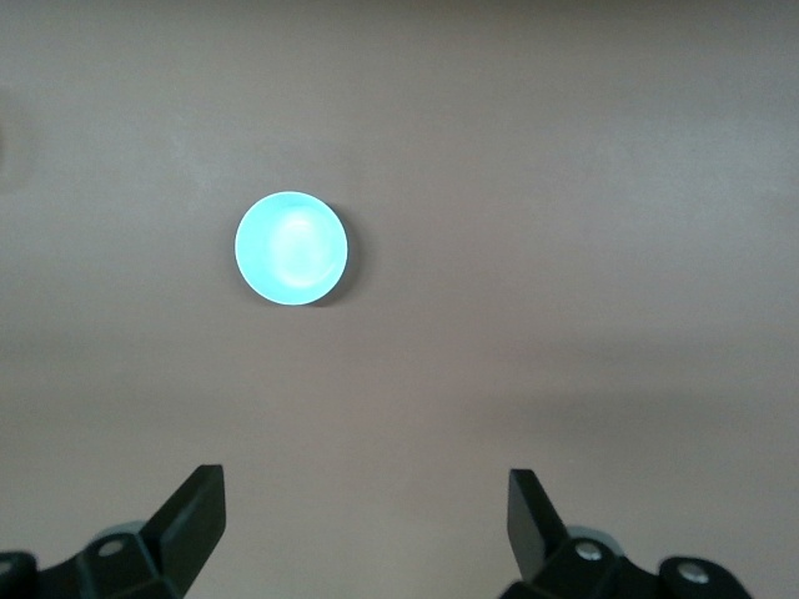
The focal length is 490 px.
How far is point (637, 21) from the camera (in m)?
0.515
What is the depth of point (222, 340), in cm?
56.8
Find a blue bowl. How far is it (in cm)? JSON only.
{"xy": [291, 246], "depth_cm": 55.2}
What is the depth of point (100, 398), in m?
0.577
